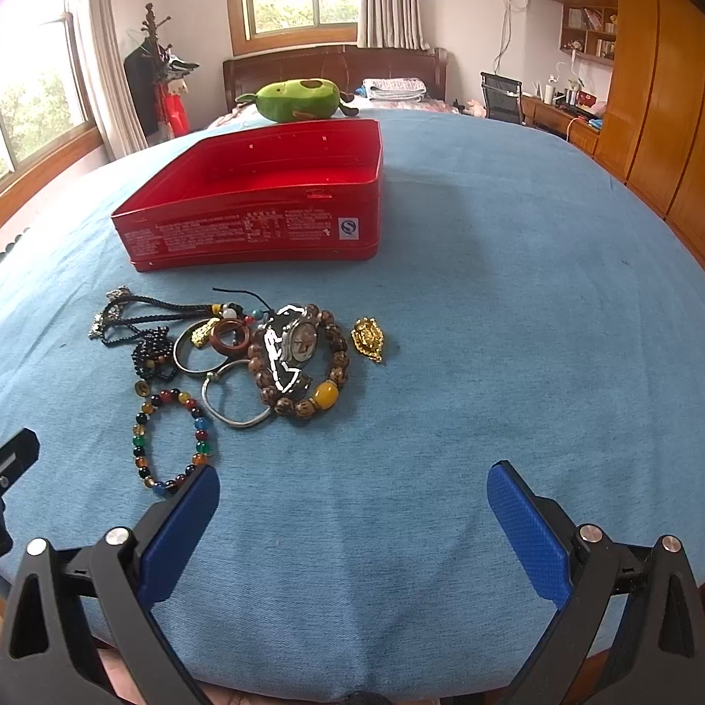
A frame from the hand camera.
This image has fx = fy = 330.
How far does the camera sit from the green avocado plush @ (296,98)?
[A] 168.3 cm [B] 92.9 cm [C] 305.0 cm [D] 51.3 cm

[D]

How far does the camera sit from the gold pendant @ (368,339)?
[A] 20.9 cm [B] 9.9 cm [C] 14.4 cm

[A]

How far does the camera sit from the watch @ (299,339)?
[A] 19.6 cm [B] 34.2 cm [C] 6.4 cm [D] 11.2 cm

[A]

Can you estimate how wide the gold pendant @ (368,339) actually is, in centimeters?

2.2 cm

